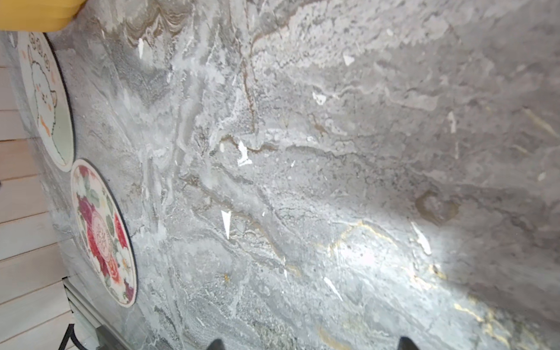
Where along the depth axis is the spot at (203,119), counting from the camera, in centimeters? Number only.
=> 19.1
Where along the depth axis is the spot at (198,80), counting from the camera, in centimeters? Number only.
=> 18.6
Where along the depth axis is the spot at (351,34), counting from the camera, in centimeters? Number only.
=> 11.1
